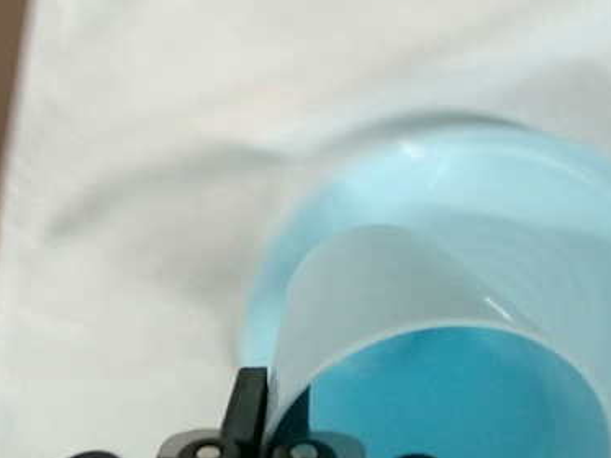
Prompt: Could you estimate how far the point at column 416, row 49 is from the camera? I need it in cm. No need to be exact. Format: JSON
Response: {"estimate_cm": 24}

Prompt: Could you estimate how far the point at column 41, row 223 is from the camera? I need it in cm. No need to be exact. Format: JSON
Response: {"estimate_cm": 27}

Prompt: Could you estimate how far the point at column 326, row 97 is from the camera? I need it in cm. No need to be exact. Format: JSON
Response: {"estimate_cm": 25}

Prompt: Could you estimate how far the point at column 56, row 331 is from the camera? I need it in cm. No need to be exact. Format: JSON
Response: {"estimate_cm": 29}

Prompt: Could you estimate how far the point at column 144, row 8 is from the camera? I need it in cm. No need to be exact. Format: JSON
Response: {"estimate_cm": 24}

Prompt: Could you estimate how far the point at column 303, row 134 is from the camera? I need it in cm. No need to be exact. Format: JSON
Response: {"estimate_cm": 25}

